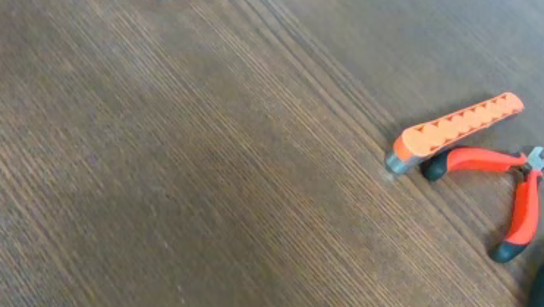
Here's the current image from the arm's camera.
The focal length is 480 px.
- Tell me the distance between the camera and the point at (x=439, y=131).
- 0.279 m
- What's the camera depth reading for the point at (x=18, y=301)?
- 0.176 m
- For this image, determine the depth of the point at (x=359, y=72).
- 0.318 m
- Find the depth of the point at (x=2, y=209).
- 0.194 m
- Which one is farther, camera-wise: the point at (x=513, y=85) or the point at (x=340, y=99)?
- the point at (x=513, y=85)
